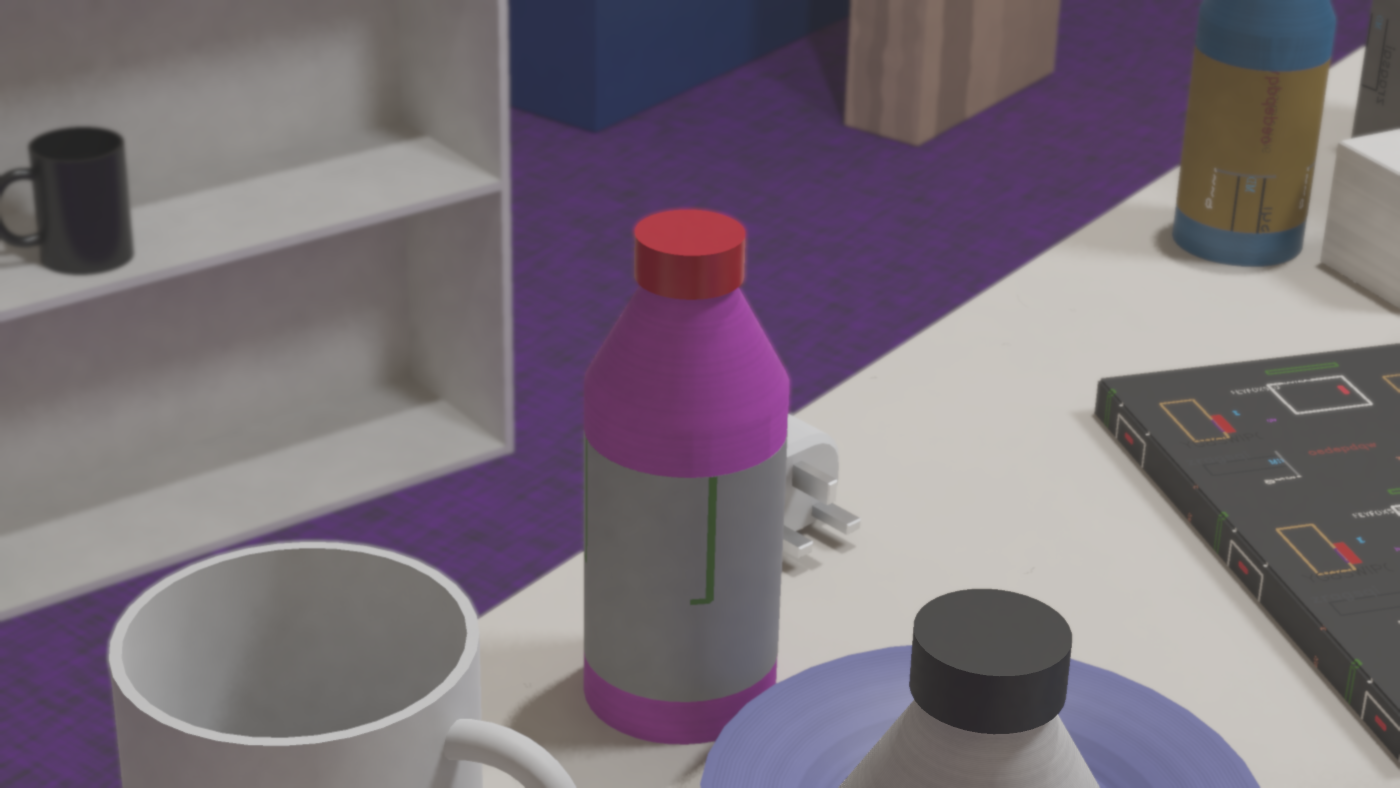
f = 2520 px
Prompt: what is distance of the point at column 119, row 155 to the camera
Tell me briefly.
Response: Depth: 190 cm.

Prompt: the depth at the point at column 861, row 692? Tell me briefly.
Response: Looks like 73 cm.

Prompt: Which of the point at column 473, row 586 and the bottle at column 683, row 491 is at the greater distance from the camera? Tell me briefly.
Response: the point at column 473, row 586

Prompt: In terms of depth, which comes first from the camera: the point at column 994, row 252 or the point at column 98, row 499? Tell me briefly.
Response: The point at column 98, row 499.

